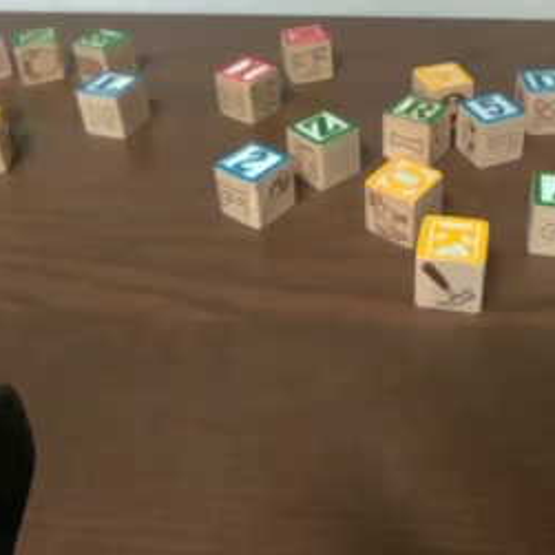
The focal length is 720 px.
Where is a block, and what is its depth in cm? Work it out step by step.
Position in the image: (454, 244)
Edge pixels: (446, 308), (455, 218)
Size in the image = sqrt((455 - 446)^2 + (308 - 218)^2) = 90 px
True size: about 4.1 cm
Depth = focal length * true size / size in the image = 720 * 4.1 / 90 = 32.8 cm
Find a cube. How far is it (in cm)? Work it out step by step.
Position in the image: (326, 147)
Edge pixels: (311, 115), (339, 181)
Size in the image = sqrt((339 - 311)^2 + (181 - 115)^2) = 72 px
True size: about 4.0 cm
Depth = focal length * true size / size in the image = 720 * 4.0 / 72 = 40.0 cm
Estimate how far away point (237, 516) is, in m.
0.25
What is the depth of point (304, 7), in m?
0.61
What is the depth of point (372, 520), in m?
0.24
